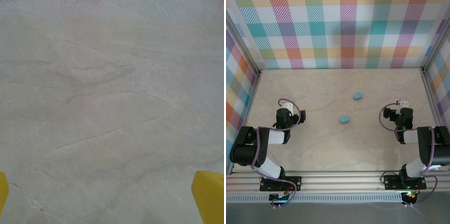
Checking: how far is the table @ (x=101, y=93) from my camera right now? 19 centimeters
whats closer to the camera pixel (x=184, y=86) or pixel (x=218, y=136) pixel (x=218, y=136)
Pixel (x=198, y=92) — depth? 20 centimeters
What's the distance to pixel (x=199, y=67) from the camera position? 23 centimeters
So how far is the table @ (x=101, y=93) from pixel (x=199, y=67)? 13 centimeters
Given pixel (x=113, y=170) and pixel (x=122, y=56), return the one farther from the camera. pixel (x=122, y=56)
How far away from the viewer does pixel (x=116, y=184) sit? 14 centimeters
